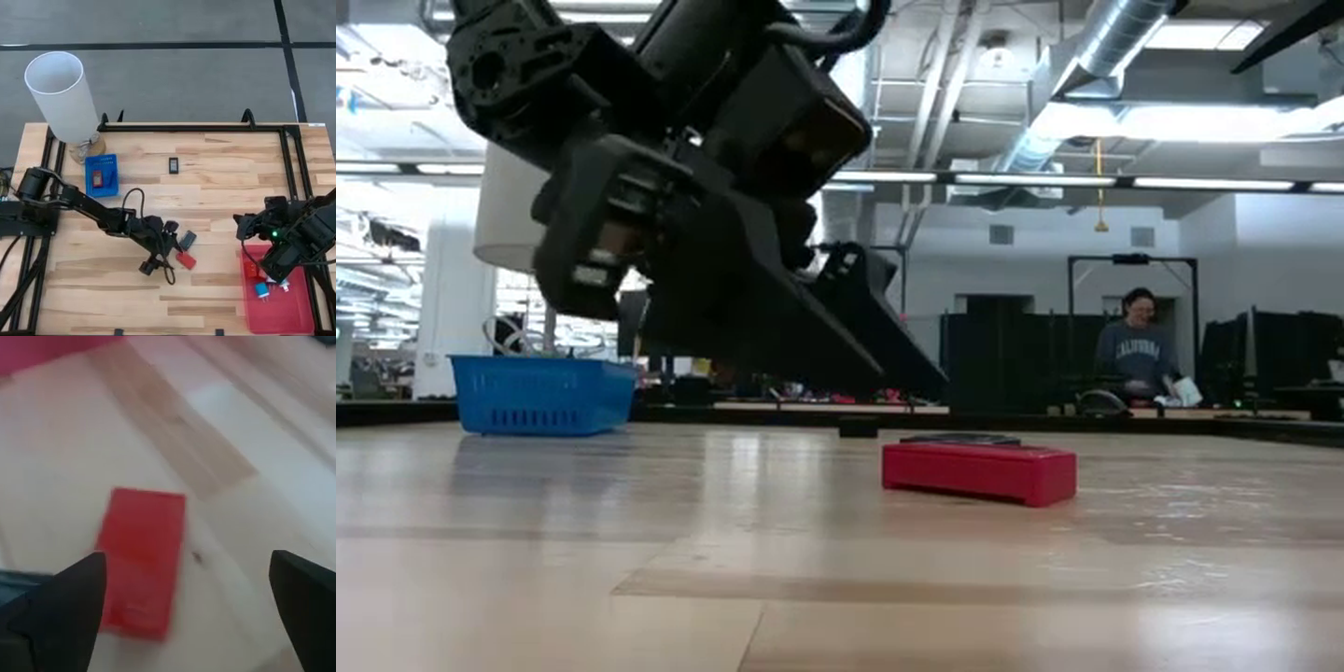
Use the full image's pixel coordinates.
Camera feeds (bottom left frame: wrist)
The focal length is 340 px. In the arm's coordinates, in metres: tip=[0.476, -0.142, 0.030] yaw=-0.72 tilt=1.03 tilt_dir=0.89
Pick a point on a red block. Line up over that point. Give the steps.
Red block: pixel (143, 563)
Going straight down, the gripper lands at: (192, 610)
Offset right in the picture ≈ -0.019 m
Offset up in the picture ≈ 0.014 m
Picture right, in the arm's axes = (cos(yaw), sin(yaw)) = (cos(-0.72), sin(-0.72)) = (0.752, -0.659)
Picture up, in the arm's axes = (-sin(yaw), cos(yaw)) = (0.659, 0.752)
Move = offset right × picture right + offset up × picture up = -0.019 × (0.752, -0.659) + 0.014 × (0.659, 0.752) = (-0.005, 0.023) m
New position = tip + move = (0.476, -0.142) + (-0.005, 0.023) = (0.471, -0.119) m
Distance to move = √((-0.005)² + 0.023²) = 0.024 m
Lined up before the move (within 0.02 m)? 0.024 ≥ 0.02, so no
